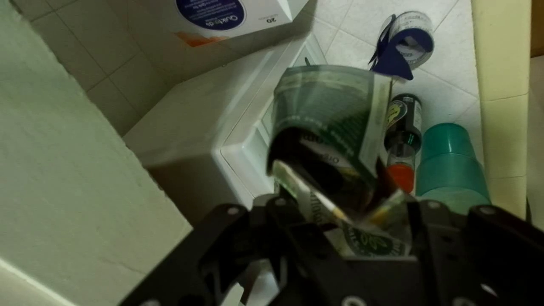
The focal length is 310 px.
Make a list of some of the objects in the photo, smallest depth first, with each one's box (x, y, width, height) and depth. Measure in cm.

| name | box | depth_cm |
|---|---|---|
| white plastic appliance | [124, 34, 202, 190] | 30.4 |
| roll of tape | [369, 11, 65, 69] | 36.7 |
| teal plastic cup | [416, 123, 74, 92] | 39.8 |
| small bottle with red contents | [384, 94, 38, 99] | 41.3 |
| dark glass bottle | [384, 94, 38, 59] | 42.8 |

